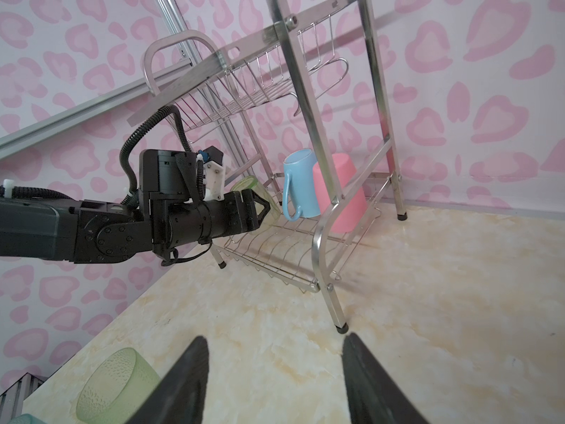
(1) Suppose the image is mirrored so that its left and right trade places. Is the green cup at column 118, row 374 then on the right or left side?
Solution: right
(2) Which way should the gripper move sideways to back away from the pink cup at column 351, row 215, right or left, from the camera's view?
Solution: left
(3) Which way, left or right in the image, would the green cup at column 118, row 374 be shoved if the handle at column 287, row 172 were pushed straight into it?
Solution: left
(4) If y grows downward from the top of the photo, does the green cup at column 118, row 374 have a smaller y than the pink cup at column 351, row 215?
Solution: no
